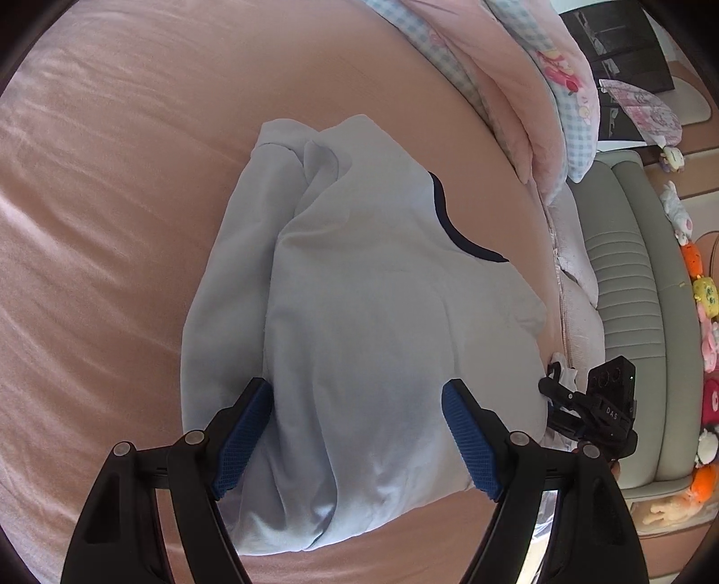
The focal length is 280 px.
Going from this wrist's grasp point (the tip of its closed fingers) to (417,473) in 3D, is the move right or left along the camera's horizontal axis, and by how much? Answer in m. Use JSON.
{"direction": "right", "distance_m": 0.038}

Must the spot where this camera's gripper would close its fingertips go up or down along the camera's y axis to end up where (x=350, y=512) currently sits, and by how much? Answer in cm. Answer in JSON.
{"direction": "down", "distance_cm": 6.7}

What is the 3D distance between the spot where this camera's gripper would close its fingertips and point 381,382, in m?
0.020

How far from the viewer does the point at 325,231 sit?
14.2 cm

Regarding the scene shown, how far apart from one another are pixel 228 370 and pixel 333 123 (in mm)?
193

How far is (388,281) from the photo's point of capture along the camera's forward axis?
169mm

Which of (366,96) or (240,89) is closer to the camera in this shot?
(240,89)

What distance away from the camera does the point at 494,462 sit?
0.063 metres

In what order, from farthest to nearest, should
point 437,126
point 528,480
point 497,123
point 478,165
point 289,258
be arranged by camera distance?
point 497,123
point 478,165
point 437,126
point 289,258
point 528,480

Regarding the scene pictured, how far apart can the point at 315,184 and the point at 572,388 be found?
0.590 metres

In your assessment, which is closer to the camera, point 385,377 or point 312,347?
point 312,347

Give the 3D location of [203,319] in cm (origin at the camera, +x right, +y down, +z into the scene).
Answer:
(-6.4, 0.5, 10.3)

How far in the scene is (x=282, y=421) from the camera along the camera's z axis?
11.1 cm

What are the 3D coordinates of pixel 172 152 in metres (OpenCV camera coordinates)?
(-0.098, -0.084, 0.107)

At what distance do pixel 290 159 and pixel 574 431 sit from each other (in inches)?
16.41

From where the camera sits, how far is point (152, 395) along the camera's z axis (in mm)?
89

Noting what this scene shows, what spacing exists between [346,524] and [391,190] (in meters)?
0.205

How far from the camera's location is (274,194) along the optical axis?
132 millimetres

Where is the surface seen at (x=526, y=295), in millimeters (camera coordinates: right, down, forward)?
(204, -14, 286)

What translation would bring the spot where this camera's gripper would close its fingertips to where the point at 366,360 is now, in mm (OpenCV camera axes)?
(5, -7, 11)

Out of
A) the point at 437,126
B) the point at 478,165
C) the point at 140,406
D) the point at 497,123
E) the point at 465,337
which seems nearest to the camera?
the point at 140,406

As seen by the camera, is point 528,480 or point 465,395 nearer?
point 528,480

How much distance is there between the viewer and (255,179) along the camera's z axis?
0.128m

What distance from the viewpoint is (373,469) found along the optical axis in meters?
0.125

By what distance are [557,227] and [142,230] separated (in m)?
0.952

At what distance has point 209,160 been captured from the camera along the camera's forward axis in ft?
0.396

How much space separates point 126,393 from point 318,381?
89 mm
